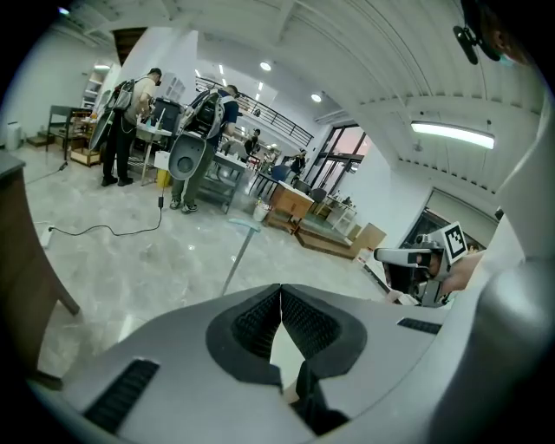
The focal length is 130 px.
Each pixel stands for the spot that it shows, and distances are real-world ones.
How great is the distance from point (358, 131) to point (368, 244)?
194.61 inches

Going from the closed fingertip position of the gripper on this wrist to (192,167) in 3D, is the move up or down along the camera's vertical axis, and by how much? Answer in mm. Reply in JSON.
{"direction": "up", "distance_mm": 563}

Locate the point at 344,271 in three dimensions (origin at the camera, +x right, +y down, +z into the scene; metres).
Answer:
(1.213, 0.923, 2.110)

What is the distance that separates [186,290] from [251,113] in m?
7.299

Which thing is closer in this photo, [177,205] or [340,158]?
[177,205]

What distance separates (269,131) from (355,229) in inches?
234.53

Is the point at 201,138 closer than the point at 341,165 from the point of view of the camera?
Yes

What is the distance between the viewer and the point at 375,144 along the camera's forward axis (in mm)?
2345

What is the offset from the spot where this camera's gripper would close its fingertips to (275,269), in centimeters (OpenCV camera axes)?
(-2.5, 47.6, 126.0)

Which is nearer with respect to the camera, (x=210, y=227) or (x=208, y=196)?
(x=210, y=227)

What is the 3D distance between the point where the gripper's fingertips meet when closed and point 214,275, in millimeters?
1044

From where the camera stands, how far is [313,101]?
5.079 metres

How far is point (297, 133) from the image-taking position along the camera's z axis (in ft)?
20.801

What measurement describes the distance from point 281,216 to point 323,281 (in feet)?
4.775

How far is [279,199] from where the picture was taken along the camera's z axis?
201.0cm

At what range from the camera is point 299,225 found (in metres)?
2.516

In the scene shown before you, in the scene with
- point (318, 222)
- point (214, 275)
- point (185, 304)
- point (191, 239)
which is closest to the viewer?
point (185, 304)

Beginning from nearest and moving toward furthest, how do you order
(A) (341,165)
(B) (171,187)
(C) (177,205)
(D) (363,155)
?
(C) (177,205) → (B) (171,187) → (D) (363,155) → (A) (341,165)

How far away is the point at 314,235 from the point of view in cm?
257.1

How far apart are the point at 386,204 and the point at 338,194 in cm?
132.5

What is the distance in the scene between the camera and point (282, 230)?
2.404 metres

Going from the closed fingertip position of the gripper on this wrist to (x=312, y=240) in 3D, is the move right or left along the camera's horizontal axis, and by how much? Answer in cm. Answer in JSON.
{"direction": "right", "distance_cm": 66.6}

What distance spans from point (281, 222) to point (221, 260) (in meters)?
1.459

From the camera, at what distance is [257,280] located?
1.108m

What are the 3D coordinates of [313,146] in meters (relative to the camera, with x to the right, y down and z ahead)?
(2.042, -4.108, 6.630)

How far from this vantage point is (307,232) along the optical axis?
8.199 feet

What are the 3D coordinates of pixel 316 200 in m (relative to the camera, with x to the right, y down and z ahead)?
(1.136, -0.572, 3.692)
